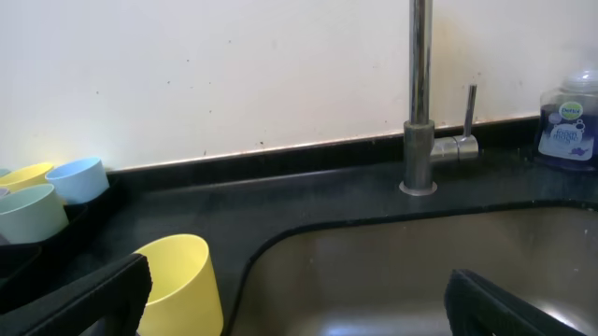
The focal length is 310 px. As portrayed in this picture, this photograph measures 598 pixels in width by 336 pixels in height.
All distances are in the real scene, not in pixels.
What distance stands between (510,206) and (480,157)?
0.123 metres

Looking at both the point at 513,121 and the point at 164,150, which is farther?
the point at 164,150

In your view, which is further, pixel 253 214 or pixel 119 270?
pixel 253 214

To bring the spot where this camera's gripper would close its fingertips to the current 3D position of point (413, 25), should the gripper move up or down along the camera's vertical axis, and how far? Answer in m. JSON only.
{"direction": "up", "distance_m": 0.191}

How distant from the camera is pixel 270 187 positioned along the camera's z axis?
0.482 m

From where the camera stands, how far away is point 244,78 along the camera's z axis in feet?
1.489

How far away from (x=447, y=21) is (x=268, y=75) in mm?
254

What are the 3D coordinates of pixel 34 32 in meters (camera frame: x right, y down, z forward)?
(-0.380, -0.201, 0.439)

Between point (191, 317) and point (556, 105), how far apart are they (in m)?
0.480

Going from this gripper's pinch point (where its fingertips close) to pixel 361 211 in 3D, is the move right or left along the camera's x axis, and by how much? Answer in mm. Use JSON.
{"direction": "right", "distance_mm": 80}

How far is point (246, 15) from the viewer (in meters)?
0.416

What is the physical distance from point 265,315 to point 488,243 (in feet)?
0.927

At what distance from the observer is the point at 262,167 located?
499 mm

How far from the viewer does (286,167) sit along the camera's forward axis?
49.6 cm

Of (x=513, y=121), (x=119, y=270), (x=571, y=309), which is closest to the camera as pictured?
(x=119, y=270)

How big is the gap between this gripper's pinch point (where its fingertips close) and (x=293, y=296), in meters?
0.321

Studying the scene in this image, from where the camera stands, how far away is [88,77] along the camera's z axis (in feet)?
1.525

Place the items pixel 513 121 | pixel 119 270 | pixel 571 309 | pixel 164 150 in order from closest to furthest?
pixel 119 270
pixel 571 309
pixel 513 121
pixel 164 150

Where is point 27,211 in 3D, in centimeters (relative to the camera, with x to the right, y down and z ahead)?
(-33.3, 5.0, 37.4)

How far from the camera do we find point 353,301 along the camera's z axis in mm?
421

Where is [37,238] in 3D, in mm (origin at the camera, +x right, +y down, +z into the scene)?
(-334, 87, 390)

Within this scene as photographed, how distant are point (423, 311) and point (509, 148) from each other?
277mm

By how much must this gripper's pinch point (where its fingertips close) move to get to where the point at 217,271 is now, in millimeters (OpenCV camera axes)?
(-89, 75, 238)

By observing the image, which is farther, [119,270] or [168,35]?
[168,35]

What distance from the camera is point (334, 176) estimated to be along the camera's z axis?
475 mm

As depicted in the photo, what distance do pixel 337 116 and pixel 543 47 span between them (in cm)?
29.3

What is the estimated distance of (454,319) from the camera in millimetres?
94
